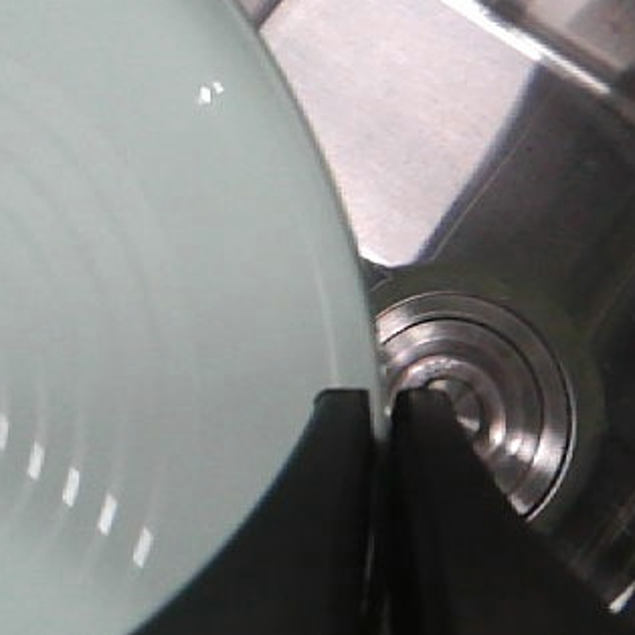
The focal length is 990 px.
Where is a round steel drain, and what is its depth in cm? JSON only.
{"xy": [456, 344], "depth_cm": 46.4}
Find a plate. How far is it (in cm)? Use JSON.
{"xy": [51, 296], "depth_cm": 14.4}
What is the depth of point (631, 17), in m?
0.423
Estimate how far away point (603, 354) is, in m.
0.454
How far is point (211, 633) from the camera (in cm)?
6.8
